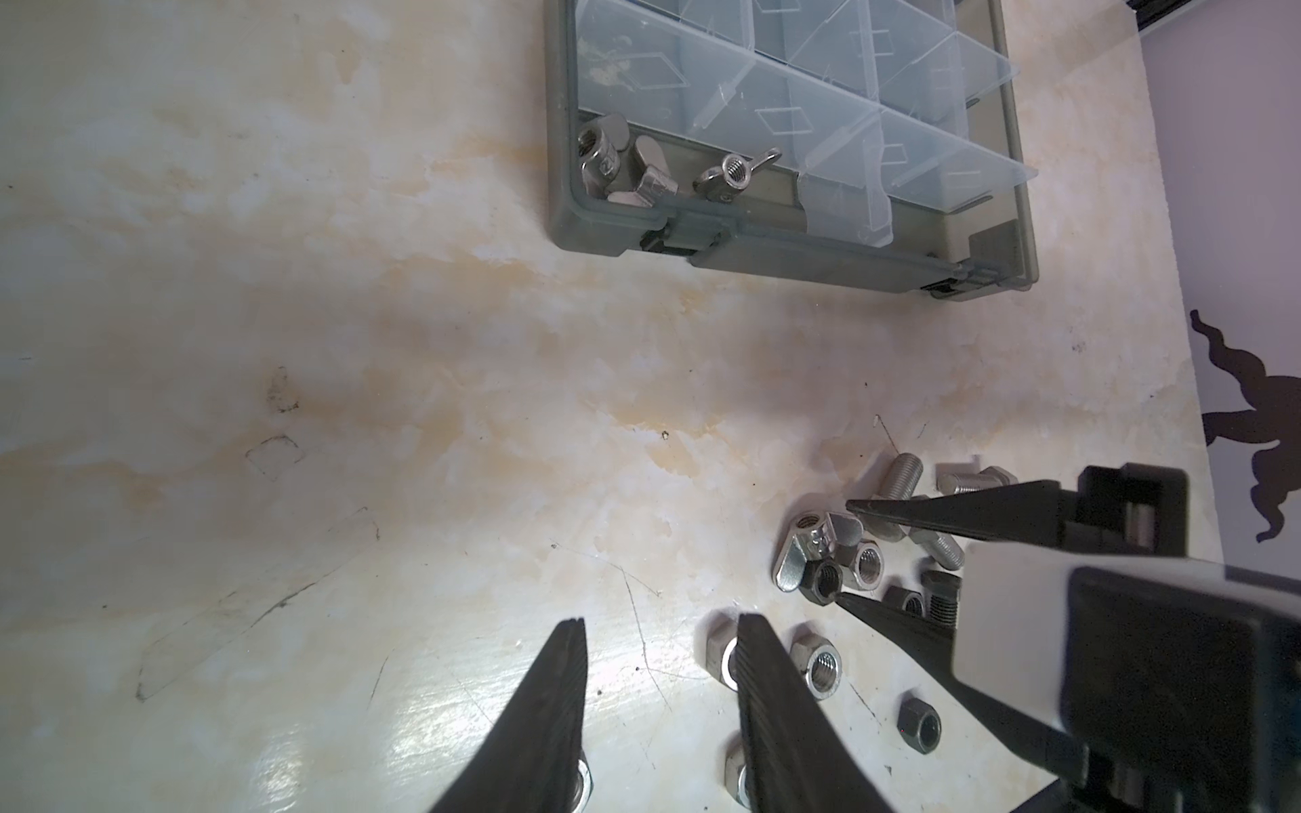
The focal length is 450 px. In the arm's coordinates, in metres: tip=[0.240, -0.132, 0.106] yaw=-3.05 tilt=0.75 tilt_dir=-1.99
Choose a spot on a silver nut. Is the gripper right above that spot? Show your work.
Silver nut: pixel (815, 656)
Going straight down, the gripper lands at: (547, 563)
Offset right in the picture ≈ 0.130 m
Offset up in the picture ≈ -0.049 m
Picture right, in the arm's axes = (cos(yaw), sin(yaw)) = (cos(-3.05), sin(-3.05)) = (-0.996, -0.091)
Picture up, in the arm's axes = (-sin(yaw), cos(yaw)) = (0.091, -0.996)
Move = offset right * picture right + offset up * picture up = 0.130 * (-0.996, -0.091) + (-0.049) * (0.091, -0.996) = (-0.134, 0.037) m
New position = tip + move = (0.240, -0.132) + (-0.134, 0.037) = (0.106, -0.095) m
Distance to move = sqrt((-0.134)^2 + 0.037^2) = 0.139 m
Lined up (within 0.02 m)? 0.139 >= 0.02, so no
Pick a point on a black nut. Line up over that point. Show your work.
Black nut: pixel (919, 721)
Going straight down, the gripper lands at: (547, 563)
Offset right in the picture ≈ 0.205 m
Offset up in the picture ≈ -0.093 m
Picture right, in the arm's axes = (cos(yaw), sin(yaw)) = (cos(-3.05), sin(-3.05)) = (-0.996, -0.091)
Picture up, in the arm's axes = (-sin(yaw), cos(yaw)) = (0.091, -0.996)
Move = offset right * picture right + offset up * picture up = 0.205 * (-0.996, -0.091) + (-0.093) * (0.091, -0.996) = (-0.213, 0.074) m
New position = tip + move = (0.240, -0.132) + (-0.213, 0.074) = (0.027, -0.058) m
Distance to move = sqrt((-0.213)^2 + 0.074^2) = 0.225 m
Lined up to begin with (within 0.02 m)? 0.225 >= 0.02, so no
